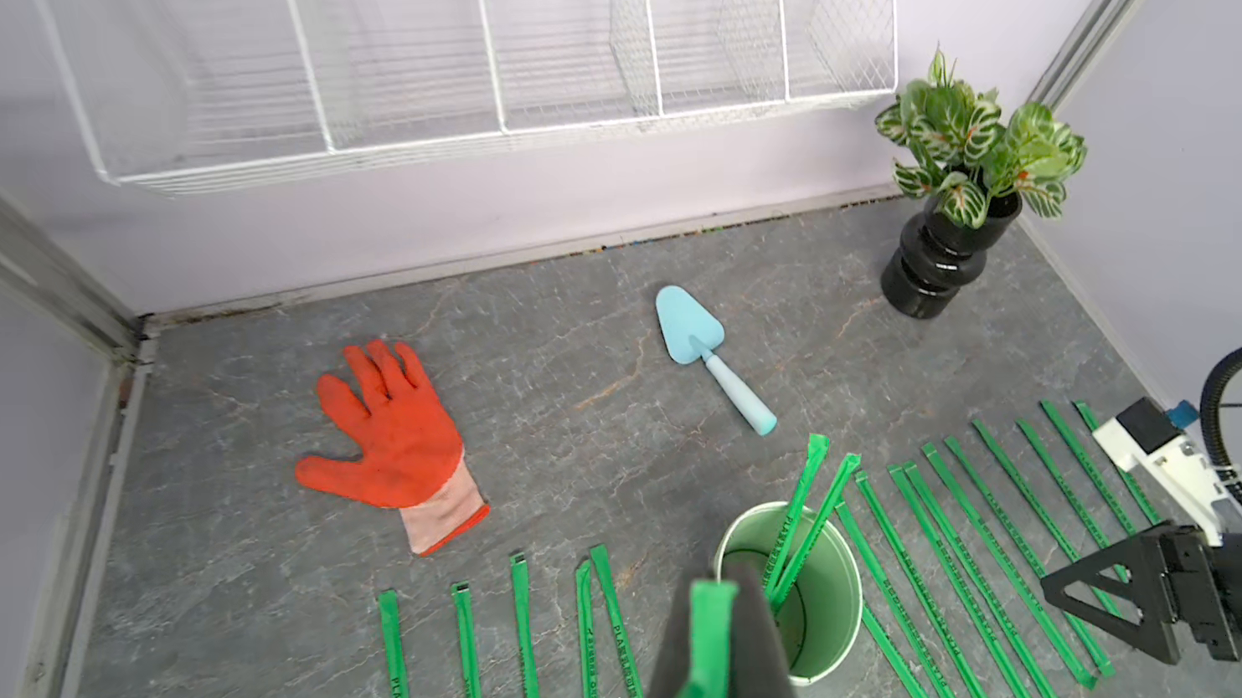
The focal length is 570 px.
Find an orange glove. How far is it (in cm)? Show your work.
Position in the image: (409, 475)
Edges: (334, 376), (430, 552)
Size in pixels = sqrt((430 - 334)**2 + (552 - 376)**2) = 200 px
Real size ~ 20.1 cm
Depth = focal length * real size / size in pixels = 570 * 20.1 / 200 = 57.3 cm
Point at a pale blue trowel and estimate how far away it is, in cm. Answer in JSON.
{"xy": [693, 332], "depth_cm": 67.2}
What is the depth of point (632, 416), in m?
0.614
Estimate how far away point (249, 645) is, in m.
0.459
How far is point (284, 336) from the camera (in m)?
0.613
